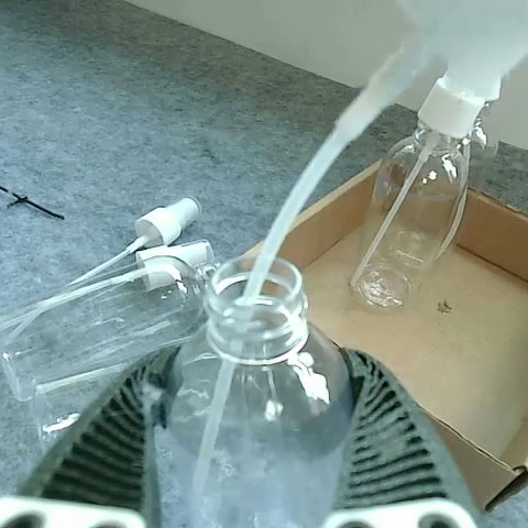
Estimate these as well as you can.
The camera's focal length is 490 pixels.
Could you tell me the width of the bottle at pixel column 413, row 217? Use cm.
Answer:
It's about 4.3 cm across.
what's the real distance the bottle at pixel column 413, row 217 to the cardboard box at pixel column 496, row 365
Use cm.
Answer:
Roughly 9.1 cm in a straight line.
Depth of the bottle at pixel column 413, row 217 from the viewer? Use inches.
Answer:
The depth is 9.5 in.
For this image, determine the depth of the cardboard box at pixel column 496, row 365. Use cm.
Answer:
About 25.8 cm.
